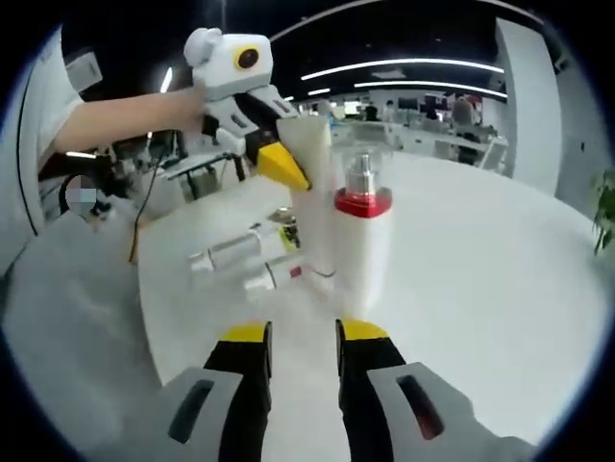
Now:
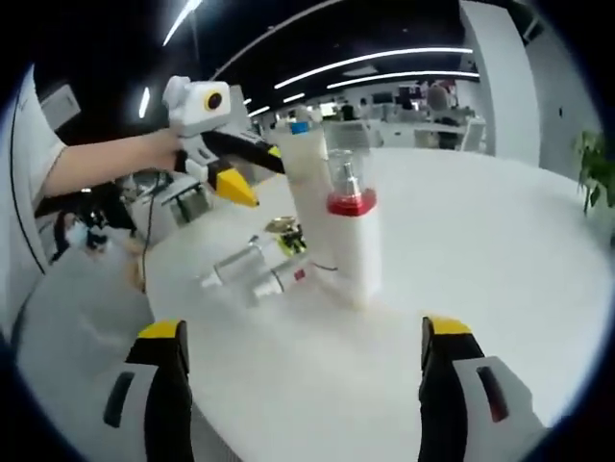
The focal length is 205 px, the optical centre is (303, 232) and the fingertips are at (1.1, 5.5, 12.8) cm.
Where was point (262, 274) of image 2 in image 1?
[256, 265]
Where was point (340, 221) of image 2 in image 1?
[347, 221]
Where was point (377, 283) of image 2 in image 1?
[376, 294]
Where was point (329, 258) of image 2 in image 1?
[327, 261]
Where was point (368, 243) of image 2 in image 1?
[374, 248]
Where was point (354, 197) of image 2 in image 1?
[367, 196]
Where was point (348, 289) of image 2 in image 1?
[344, 296]
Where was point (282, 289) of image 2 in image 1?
[274, 285]
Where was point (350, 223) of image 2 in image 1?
[358, 225]
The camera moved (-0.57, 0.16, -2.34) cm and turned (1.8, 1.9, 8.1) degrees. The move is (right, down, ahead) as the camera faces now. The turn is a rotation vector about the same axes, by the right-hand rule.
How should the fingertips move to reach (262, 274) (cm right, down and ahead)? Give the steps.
Match in image 1: (256, 265)
Lens distortion: small
Corrected for the turn = (256, 265) rotated by (-1.8, -1.9, -8.1) degrees = (254, 279)
Disparity in x = 254 − 262 = -8 px, too small to triangulate
Depth by eye ≈ 32.0 cm
Right of the camera ≈ -6.7 cm
Down from the camera ≈ 6.7 cm
From the fingertips = (right, down, depth) − fingertips = (-6.7, 6.7, 32.0) − (1.1, 5.5, 12.8) = (-7.8, 1.2, 19.2) cm
If I closed now, would that point be between the fingertips? no
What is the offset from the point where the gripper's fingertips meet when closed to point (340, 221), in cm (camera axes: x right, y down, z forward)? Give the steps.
Match in image 1: (347, 221)
Lens distortion: small
Corrected for the turn = (347, 221) rotated by (-1.8, -1.9, -8.1) degrees = (338, 222)
Disparity in x = 338 − 340 = -2 px, too small to triangulate
Depth by eye ≈ 17.0 cm
Right of the camera = (x − centre x) × depth ÷ focal length = (340 − 303) × 17.0 ÷ 205 = 3.1 cm
Down from the camera = (y − centre y) × depth ÷ focal length = (221 − 232) × 17.0 ÷ 205 = -0.9 cm
From the fingertips = (right, down, depth) − fingertips = (3.1, -0.9, 17.0) − (1.1, 5.5, 12.8) = (2.0, -6.4, 4.2) cm
If I closed now, would that point be between the fingertips? no
